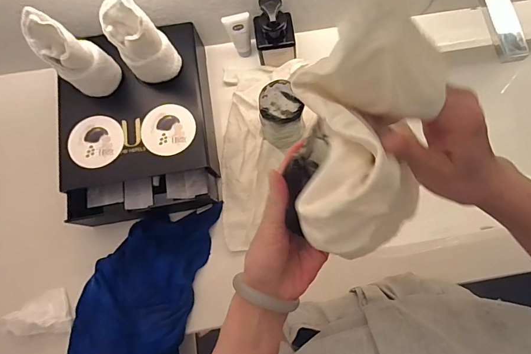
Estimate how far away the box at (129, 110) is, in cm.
56.7
